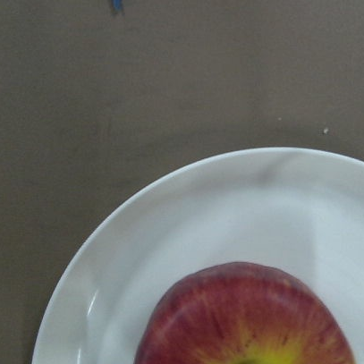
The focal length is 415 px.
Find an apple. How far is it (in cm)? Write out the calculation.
Position in the image: (240, 325)
Endpoints: (150, 321), (334, 321)
Apparent size = 334 - 150 = 184 px
Actual size ≈ 5.7 cm
Distance = focal length × actual size / apparent size = 415 × 5.7 / 184 = 12.9 cm
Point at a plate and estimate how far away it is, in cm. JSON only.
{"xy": [282, 209], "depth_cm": 16.7}
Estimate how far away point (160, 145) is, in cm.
17.6
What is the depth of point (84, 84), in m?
0.18
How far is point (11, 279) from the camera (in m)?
0.17
